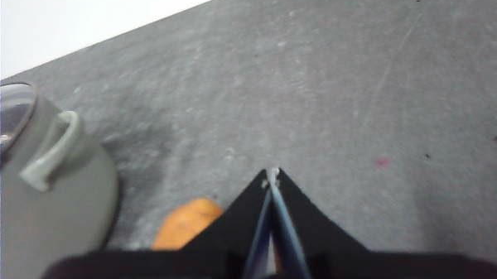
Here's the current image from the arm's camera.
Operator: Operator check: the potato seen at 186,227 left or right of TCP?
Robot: left
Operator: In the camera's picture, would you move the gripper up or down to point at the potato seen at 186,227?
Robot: down
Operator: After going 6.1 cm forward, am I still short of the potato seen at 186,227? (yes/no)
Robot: yes
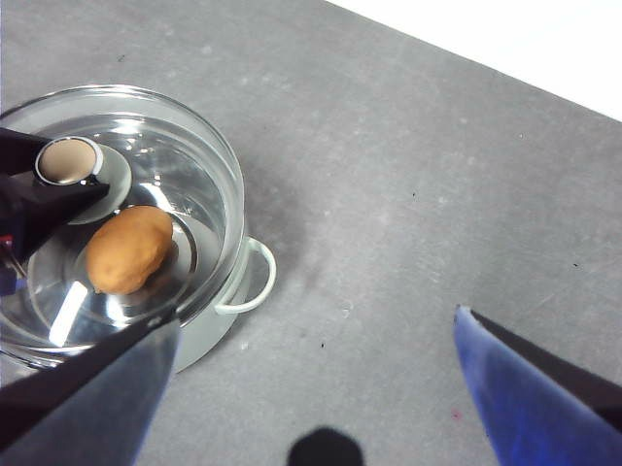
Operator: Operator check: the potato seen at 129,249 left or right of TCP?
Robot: left
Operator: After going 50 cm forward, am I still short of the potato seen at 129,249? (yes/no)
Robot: no
